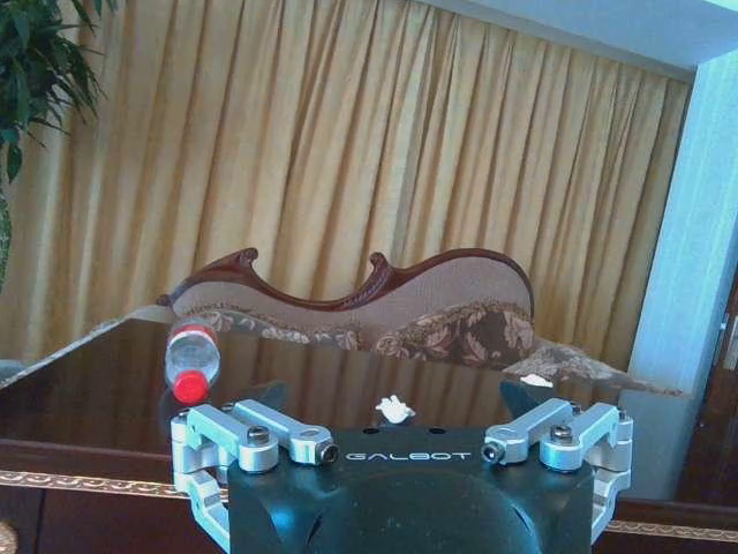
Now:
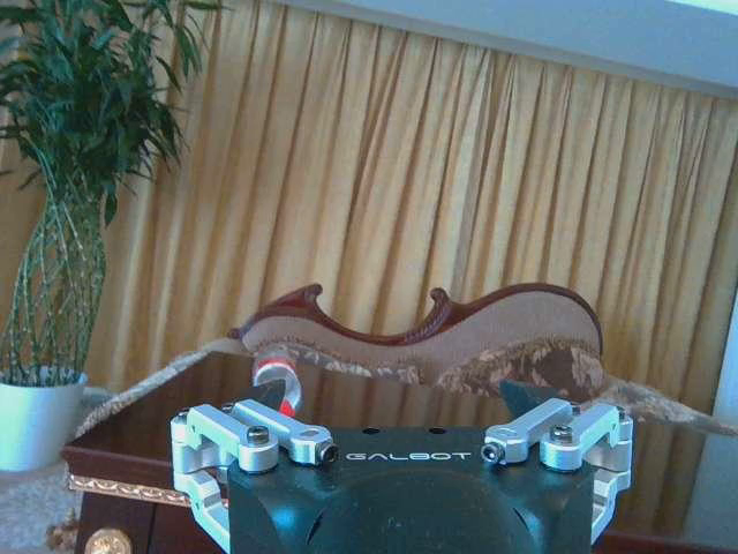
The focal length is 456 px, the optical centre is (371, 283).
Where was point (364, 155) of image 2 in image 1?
[303, 113]
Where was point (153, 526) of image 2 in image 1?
[43, 516]
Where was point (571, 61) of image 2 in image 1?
[513, 26]
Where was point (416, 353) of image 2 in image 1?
[355, 318]
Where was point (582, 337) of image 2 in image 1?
[515, 301]
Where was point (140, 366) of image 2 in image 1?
[60, 336]
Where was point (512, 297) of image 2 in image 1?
[450, 262]
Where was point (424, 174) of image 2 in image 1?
[365, 136]
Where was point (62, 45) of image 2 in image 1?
out of view
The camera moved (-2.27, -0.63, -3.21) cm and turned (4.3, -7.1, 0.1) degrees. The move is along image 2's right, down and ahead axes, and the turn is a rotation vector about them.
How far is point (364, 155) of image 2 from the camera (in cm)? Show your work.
Match in image 1: (303, 113)
Lens distortion: small
Without the rotation = (303, 113) rotated by (-4.3, 7.1, -0.1) degrees = (361, 153)
Disparity in x = 361 - 364 = -3 px, too small to triangulate
Depth ≈ 254.6 cm
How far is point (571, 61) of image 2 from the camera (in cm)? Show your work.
Match in image 1: (513, 26)
Lens distortion: small
Without the rotation = (513, 26) rotated by (-4.3, 7.1, -0.1) degrees = (570, 58)
Disparity in y = 58 - 61 = -3 px, too small to triangulate
Depth ≈ 254.2 cm
